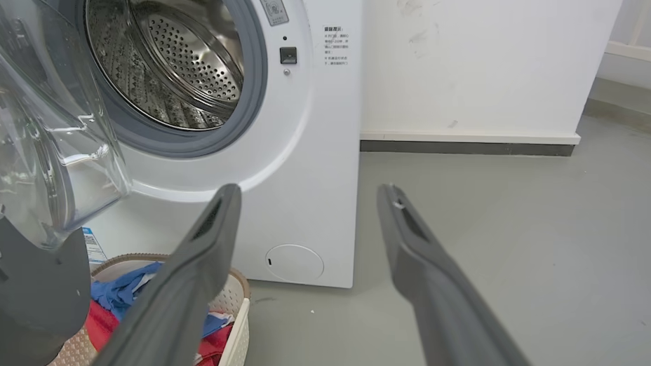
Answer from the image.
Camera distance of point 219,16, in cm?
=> 78.0 cm.
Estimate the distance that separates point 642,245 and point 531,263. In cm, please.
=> 28.1 cm.
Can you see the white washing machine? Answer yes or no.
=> Yes.
